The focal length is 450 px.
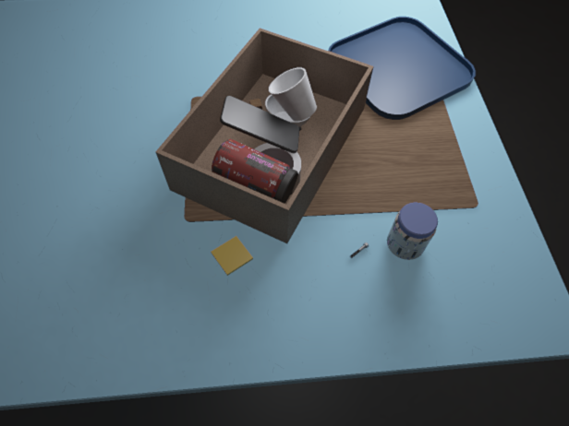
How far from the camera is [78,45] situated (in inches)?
43.45

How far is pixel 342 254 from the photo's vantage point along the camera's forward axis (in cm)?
81.5

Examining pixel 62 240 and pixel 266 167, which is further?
pixel 62 240

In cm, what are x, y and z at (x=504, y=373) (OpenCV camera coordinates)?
(65.3, 47.8, 132.9)

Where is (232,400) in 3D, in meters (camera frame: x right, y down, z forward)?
(-0.150, 0.540, 1.282)

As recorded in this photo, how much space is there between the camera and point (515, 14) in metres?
2.214

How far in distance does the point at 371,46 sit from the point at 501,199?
0.491m

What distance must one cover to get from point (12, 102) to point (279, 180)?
680 mm

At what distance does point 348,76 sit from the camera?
3.074 ft

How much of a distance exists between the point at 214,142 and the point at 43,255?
0.391m

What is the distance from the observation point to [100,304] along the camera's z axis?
0.761 m

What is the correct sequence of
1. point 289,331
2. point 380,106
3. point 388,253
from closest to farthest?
1. point 289,331
2. point 388,253
3. point 380,106

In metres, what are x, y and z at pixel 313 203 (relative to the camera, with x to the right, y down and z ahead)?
(0.057, -0.019, 0.869)

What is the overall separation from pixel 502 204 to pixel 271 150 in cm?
46.5

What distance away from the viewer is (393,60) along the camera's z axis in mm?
1078

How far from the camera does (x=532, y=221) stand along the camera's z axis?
0.855 metres

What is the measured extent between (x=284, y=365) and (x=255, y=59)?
0.643 meters

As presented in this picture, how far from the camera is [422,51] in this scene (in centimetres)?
109.6

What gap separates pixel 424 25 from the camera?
1125 millimetres

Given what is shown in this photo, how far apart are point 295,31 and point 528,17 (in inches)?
65.42

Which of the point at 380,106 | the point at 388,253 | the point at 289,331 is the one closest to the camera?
the point at 289,331

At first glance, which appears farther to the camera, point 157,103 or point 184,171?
point 157,103

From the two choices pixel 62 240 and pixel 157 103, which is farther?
pixel 157 103
